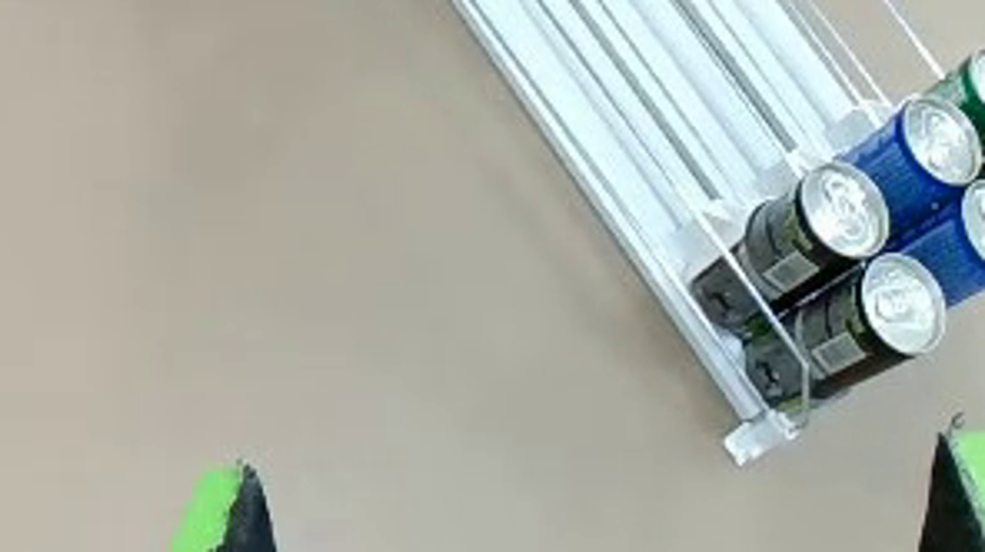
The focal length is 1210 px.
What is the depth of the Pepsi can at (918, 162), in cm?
62.9
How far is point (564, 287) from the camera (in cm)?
64.0
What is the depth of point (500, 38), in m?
0.69
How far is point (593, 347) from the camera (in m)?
0.63
